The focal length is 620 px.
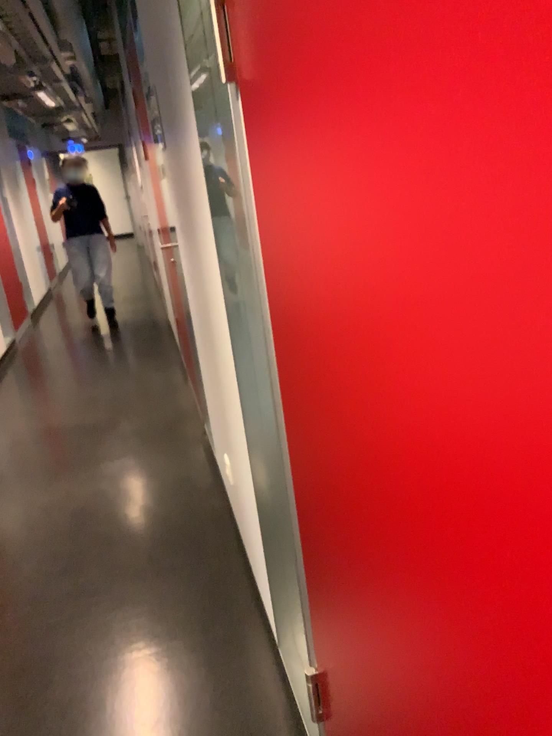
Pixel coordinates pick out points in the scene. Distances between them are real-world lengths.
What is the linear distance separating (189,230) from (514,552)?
145 cm

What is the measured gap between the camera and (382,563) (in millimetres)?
622

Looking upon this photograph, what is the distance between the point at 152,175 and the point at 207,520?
7.66 ft

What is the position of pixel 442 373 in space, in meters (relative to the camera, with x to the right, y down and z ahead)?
(0.11, 0.01, 0.41)

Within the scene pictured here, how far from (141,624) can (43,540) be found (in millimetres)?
798

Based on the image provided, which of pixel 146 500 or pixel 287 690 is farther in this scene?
pixel 146 500

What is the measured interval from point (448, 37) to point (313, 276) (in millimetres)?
351

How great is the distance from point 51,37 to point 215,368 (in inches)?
99.4

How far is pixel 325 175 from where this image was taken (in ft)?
1.85

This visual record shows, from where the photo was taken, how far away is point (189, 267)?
6.27 feet

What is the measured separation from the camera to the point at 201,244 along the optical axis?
1.68 meters

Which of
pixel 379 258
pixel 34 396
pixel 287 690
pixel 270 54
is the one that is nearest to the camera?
pixel 379 258

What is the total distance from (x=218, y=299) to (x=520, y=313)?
152 centimetres

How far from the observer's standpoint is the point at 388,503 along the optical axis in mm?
574

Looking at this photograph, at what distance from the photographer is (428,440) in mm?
455

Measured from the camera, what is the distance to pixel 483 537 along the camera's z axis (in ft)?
1.30

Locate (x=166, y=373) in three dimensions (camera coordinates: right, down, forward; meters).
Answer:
(-0.83, 0.11, 4.74)

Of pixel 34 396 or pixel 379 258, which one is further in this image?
pixel 34 396

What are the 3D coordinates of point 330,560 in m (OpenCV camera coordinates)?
(0.08, 0.28, 0.87)

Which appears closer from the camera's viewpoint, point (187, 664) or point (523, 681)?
point (523, 681)

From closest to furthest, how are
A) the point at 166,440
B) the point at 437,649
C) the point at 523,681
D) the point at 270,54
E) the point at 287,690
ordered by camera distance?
the point at 523,681, the point at 437,649, the point at 270,54, the point at 287,690, the point at 166,440

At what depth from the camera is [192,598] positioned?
2143 mm

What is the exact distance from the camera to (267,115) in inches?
28.6
